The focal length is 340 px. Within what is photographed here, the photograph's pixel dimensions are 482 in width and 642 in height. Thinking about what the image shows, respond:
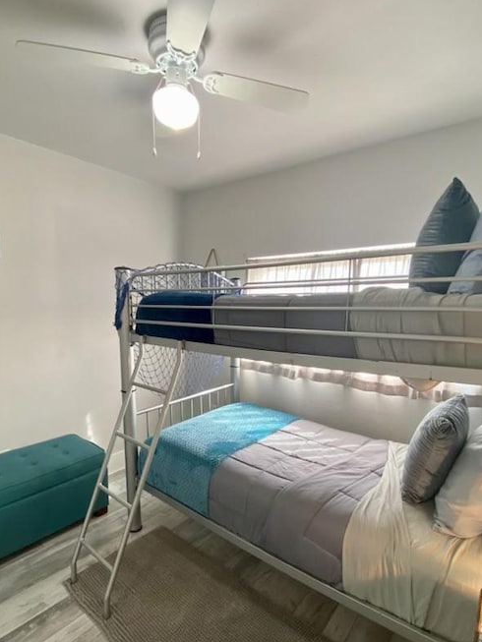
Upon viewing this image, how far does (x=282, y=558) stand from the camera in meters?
1.58

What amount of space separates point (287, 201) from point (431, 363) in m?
2.30

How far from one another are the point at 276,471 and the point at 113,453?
6.25 ft

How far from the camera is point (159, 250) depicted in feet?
12.0

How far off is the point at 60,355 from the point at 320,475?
231 centimetres

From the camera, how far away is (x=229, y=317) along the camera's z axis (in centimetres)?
159

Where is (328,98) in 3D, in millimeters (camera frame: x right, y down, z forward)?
(481, -1217, 2046)

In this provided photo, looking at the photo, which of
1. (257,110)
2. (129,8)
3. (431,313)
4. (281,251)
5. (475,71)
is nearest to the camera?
(431,313)

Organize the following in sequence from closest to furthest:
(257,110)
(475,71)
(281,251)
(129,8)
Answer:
(129,8) → (475,71) → (257,110) → (281,251)

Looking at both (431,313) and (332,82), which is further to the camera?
(332,82)

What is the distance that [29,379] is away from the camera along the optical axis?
8.77 feet

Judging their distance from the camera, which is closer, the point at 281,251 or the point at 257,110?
the point at 257,110

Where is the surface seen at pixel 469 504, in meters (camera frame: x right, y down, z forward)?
(0.88, 0.71, 1.26)

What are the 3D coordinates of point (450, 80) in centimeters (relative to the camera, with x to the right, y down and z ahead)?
(105, -119, 187)

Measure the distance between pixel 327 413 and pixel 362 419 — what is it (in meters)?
0.31

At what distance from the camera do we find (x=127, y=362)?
7.26 feet

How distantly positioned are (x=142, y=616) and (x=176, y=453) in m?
0.86

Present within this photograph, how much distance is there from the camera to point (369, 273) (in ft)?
8.84

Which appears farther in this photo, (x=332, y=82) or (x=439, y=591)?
(x=332, y=82)

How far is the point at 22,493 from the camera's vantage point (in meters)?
1.97

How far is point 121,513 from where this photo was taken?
8.01ft

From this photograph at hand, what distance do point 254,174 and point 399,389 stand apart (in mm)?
2214

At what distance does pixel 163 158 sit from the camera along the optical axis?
289 centimetres
